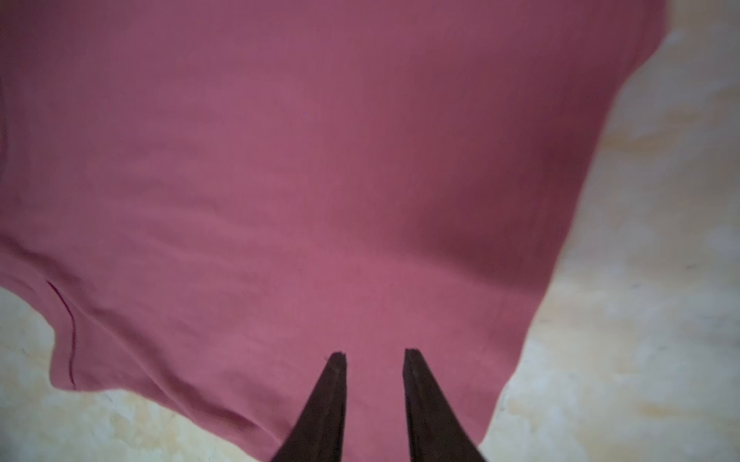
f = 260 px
Question: Operator check: the pink cloth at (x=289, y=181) left or right of TCP?
Answer: That's left.

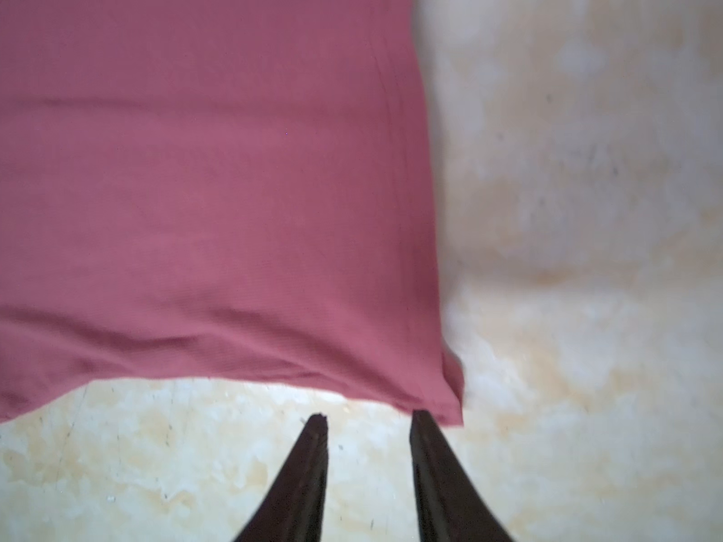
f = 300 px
Question: Operator check: the pink cloth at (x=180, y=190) left or right of TCP?
Answer: That's left.

